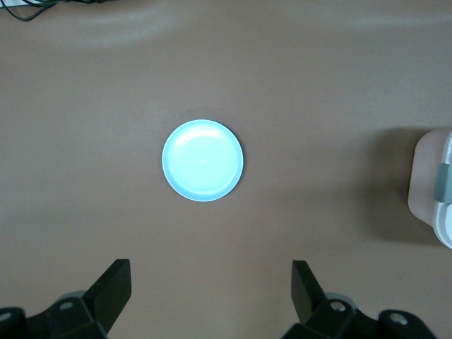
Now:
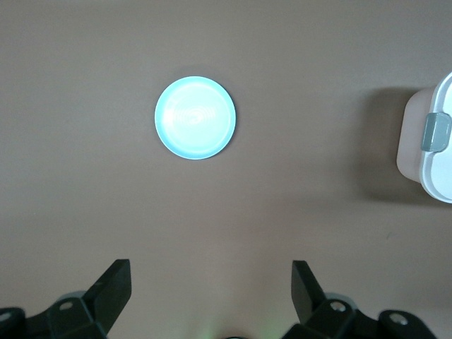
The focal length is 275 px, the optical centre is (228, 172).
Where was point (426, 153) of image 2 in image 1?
[439, 203]
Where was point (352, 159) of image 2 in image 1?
[362, 199]
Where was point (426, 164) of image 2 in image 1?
[440, 214]
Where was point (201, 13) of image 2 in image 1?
[207, 57]
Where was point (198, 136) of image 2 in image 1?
[205, 178]
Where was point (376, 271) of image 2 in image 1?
hidden
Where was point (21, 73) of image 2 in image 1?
[31, 117]
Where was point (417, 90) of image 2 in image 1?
[427, 130]
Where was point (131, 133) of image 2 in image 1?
[138, 174]
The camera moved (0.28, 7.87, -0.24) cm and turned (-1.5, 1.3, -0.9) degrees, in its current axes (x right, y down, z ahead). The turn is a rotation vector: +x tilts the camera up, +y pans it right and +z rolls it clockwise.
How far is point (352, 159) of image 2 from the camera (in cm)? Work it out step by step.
Match in image 1: (362, 199)
Lens distortion: small
Corrected for the turn = (362, 199) rotated by (1.5, -1.3, 0.9) degrees = (354, 194)
Parallax in y = 194 - 159 = 35 px
Pixels from centre = 194 - 172 = 22 px
Depth = (focal length * move down - pixels from centre * move ahead) / parallax = (275 * 7.87 - 22 * (-0.24)) / 35 = (2164.25 - (-5.28)) / 35 = 2169.53 / 35 = 62.0 cm
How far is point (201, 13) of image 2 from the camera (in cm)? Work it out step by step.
Match in image 1: (207, 57)
Lens distortion: small
Corrected for the turn = (207, 57) rotated by (1.5, -1.3, 0.9) degrees = (202, 48)
Parallax in y = 48 - 13 = 35 px
Pixels from centre = 48 - 172 = -124 px
Depth = (focal length * move down - pixels from centre * move ahead) / parallax = (275 * 7.87 - (-124) * (-0.24)) / 35 = (2164.25 - 29.76) / 35 = 2134.49 / 35 = 61.0 cm
